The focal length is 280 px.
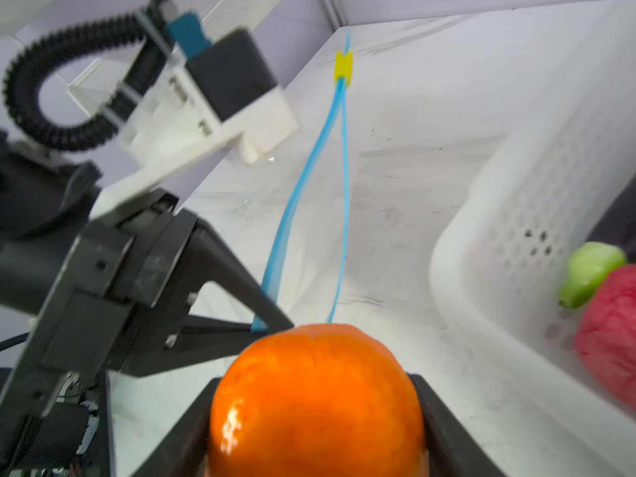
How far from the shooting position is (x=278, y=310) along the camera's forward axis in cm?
15.7

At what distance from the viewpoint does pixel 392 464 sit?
0.062 meters

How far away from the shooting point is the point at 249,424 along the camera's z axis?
0.064 m

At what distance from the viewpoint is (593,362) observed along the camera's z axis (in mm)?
138

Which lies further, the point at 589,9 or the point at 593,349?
the point at 589,9

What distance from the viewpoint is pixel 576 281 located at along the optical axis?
16.8 centimetres

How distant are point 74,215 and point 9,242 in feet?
0.065

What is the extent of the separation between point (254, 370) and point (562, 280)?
0.673 ft

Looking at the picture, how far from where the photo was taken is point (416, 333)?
229mm

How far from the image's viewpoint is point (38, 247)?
3.97 inches

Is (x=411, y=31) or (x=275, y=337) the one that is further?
(x=411, y=31)

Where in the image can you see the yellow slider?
(343, 67)

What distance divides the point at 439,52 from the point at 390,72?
0.229 feet

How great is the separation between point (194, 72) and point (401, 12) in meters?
0.560

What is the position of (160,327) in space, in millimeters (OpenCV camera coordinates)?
(-70, 37, 123)

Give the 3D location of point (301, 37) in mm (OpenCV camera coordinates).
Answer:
(-36, -413, 601)

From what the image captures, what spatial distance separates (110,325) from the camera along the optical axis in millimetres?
92

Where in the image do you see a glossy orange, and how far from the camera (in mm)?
(314,390), 66 mm

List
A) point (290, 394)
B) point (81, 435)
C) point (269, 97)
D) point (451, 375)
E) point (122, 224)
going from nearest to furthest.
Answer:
point (290, 394) < point (122, 224) < point (269, 97) < point (451, 375) < point (81, 435)
